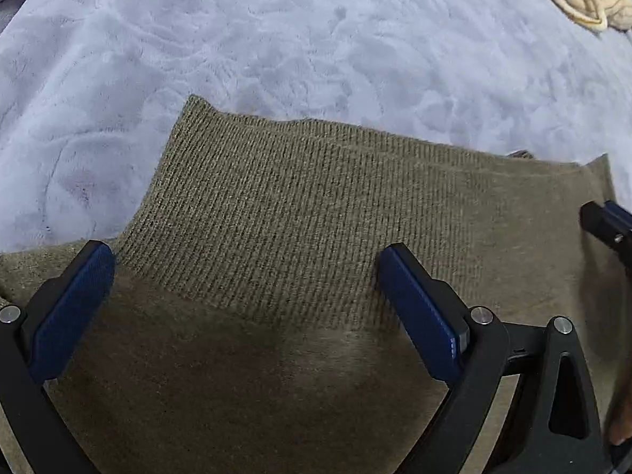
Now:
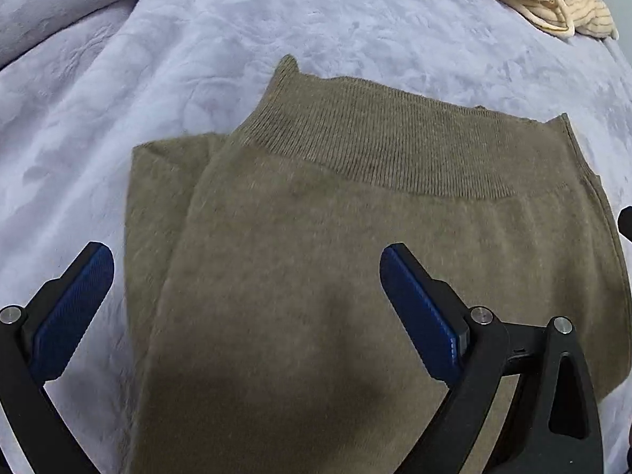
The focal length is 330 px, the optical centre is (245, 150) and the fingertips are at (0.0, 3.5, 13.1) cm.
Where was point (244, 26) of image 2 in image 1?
[152, 27]
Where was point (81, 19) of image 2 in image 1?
out of view
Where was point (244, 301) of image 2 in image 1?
out of view
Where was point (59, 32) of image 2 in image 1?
out of view
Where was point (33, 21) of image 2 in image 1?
out of view
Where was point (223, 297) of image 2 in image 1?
out of view
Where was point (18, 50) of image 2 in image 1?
out of view
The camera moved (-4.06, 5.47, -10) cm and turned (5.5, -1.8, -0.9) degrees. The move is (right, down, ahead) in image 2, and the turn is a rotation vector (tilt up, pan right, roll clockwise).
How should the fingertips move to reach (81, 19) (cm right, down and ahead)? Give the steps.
Same point in image 1: out of view, so can't triangulate
Depth by eye ~ 26.2 cm
Right of the camera ~ -15.3 cm
Down from the camera ~ -12.2 cm
Offset = (right, down, depth) - fingertips = (-15.3, -12.2, 26.2) - (0.0, 3.5, 13.1) = (-15.3, -15.7, 13.1) cm
Is that point where the fingertips would close? no
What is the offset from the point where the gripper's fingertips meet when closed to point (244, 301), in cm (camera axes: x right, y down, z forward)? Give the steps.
Same point in image 1: out of view, so can't triangulate
Depth by eye ~ 15.3 cm
Right of the camera ~ 0.0 cm
Down from the camera ~ 7.5 cm
Offset = (right, down, depth) - fingertips = (0.0, 7.5, 15.3) - (0.0, 3.5, 13.1) = (0.0, 4.0, 2.2) cm
Is that point where the fingertips would close? no
